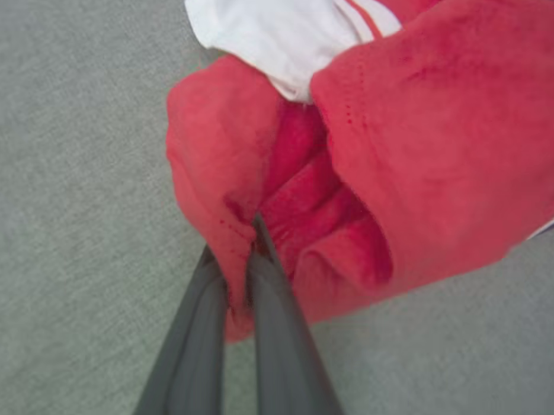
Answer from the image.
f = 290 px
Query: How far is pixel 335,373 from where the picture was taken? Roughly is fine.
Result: 0.13 meters
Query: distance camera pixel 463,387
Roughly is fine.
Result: 0.14 meters
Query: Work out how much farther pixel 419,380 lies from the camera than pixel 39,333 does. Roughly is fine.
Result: 0.03 meters
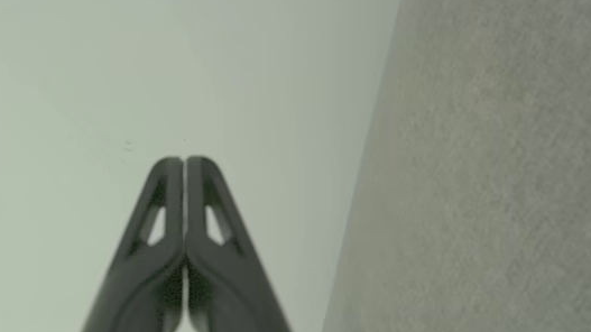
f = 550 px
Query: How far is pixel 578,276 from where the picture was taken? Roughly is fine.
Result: 0.22 meters
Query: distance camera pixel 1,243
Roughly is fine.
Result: 0.70 meters
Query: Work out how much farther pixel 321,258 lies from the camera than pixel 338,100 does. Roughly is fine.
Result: 0.11 meters
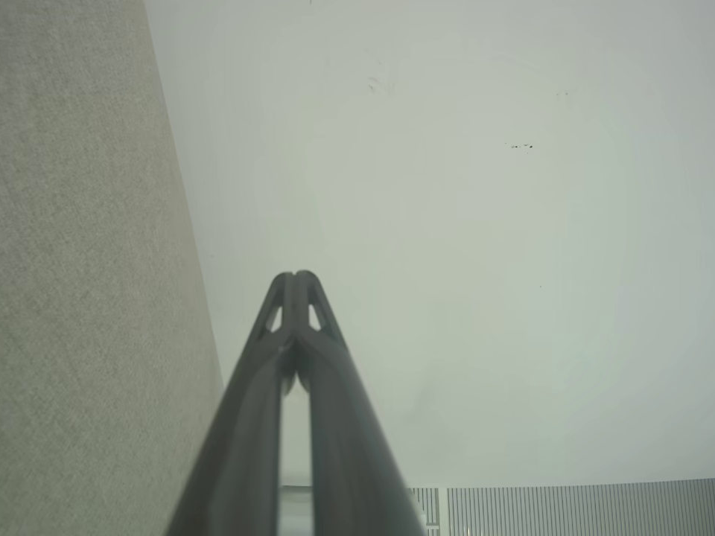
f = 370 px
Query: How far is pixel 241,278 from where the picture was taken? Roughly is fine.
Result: 0.71 meters
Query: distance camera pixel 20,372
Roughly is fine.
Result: 0.15 meters
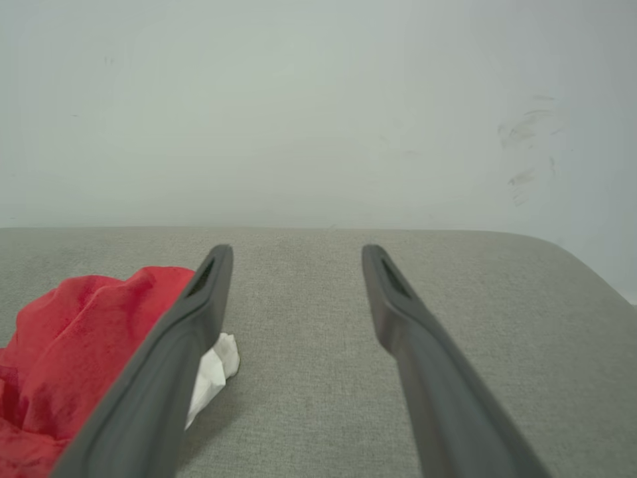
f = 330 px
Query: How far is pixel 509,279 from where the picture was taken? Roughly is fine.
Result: 0.39 meters
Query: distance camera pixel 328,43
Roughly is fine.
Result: 0.52 meters
